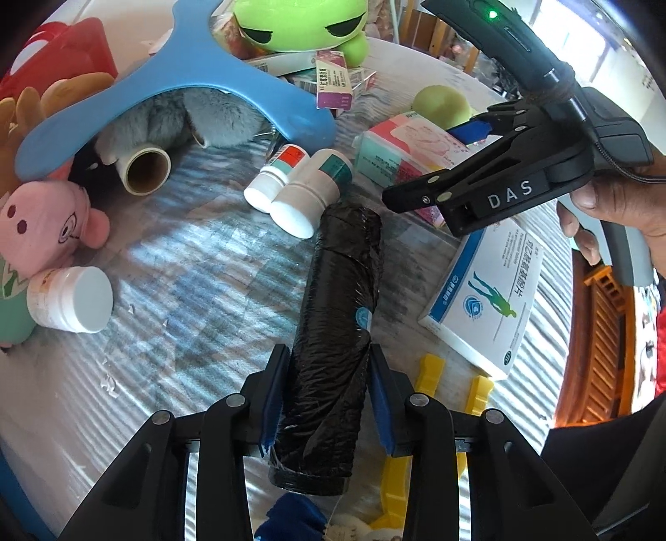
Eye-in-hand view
* **the black plastic-wrapped roll breadth:** 3.3 centimetres
* **the black plastic-wrapped roll distance from viewpoint:** 9.7 centimetres
